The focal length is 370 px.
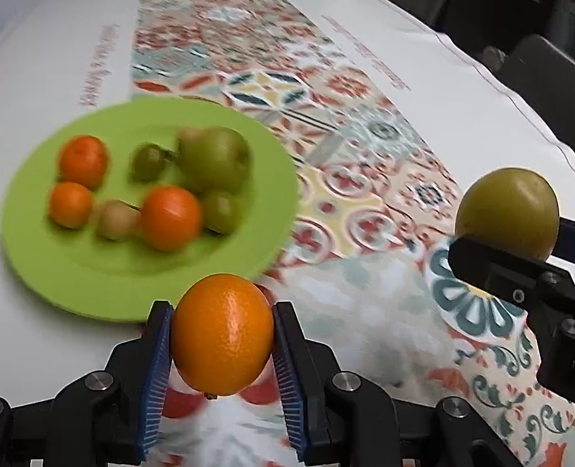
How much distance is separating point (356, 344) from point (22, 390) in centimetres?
19.7

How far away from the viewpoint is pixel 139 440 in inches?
2.51

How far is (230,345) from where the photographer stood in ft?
0.328

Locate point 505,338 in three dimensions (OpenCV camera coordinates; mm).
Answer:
(159, 75, 226)

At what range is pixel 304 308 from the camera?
0.223 m

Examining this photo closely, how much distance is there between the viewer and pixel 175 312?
109mm

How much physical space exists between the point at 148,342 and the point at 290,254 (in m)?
0.161

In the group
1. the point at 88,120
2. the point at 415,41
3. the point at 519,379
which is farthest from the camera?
the point at 415,41

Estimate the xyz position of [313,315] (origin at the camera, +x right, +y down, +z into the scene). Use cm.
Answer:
(1.7, 4.9, 22.0)

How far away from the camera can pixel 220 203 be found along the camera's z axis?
22.7 cm

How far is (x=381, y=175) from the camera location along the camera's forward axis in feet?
1.027

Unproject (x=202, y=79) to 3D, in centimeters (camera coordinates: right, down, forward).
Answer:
(-9.1, -17.2, 38.2)

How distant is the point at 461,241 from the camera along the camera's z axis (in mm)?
142

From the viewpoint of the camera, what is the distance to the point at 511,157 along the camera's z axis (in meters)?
0.377

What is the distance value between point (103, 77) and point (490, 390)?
0.481m

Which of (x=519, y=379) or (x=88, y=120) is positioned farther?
(x=88, y=120)

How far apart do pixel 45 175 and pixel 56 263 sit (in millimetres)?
88

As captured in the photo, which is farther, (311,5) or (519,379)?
(311,5)

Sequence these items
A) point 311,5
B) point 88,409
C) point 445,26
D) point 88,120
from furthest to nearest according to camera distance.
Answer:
point 445,26
point 311,5
point 88,120
point 88,409

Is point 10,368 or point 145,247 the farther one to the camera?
point 145,247

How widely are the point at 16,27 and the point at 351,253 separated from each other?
74.4cm

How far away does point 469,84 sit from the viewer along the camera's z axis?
0.493m

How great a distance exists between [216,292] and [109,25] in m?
0.588
